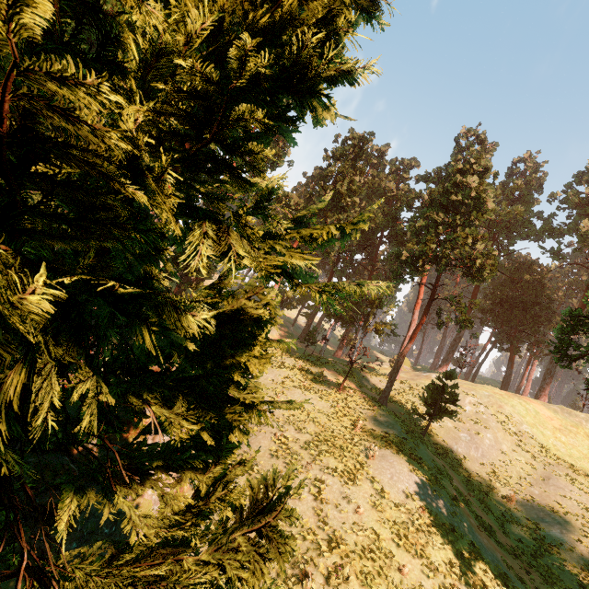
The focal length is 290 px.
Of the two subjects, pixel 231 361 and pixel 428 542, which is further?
pixel 428 542

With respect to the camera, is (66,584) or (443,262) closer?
(66,584)

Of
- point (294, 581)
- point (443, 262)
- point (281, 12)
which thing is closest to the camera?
point (281, 12)

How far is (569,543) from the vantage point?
1877cm

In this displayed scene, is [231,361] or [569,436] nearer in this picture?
[231,361]

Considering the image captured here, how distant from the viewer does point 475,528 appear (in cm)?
1528

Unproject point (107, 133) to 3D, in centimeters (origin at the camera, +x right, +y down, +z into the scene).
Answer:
(-83, -71, 130)

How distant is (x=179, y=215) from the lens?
92.7 inches

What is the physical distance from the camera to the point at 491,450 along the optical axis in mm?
26281

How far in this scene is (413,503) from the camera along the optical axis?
566 inches

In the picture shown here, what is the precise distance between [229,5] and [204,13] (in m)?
0.83

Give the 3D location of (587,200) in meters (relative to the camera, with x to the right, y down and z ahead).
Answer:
(41.34, -13.30, 41.53)

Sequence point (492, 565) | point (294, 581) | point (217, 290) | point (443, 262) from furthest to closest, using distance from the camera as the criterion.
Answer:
point (443, 262), point (492, 565), point (294, 581), point (217, 290)

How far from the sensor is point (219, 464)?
5266mm

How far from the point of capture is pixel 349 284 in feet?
9.48

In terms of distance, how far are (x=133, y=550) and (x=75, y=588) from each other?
65 centimetres

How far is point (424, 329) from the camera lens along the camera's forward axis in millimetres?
72438

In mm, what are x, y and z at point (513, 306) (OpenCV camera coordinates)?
(34929, 1985, 47062)

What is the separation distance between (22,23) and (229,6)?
2.05m

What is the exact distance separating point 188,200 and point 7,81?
1.65 metres

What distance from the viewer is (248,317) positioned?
5117 millimetres

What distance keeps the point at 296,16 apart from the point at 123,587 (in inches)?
251

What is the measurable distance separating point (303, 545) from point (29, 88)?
14.5 metres
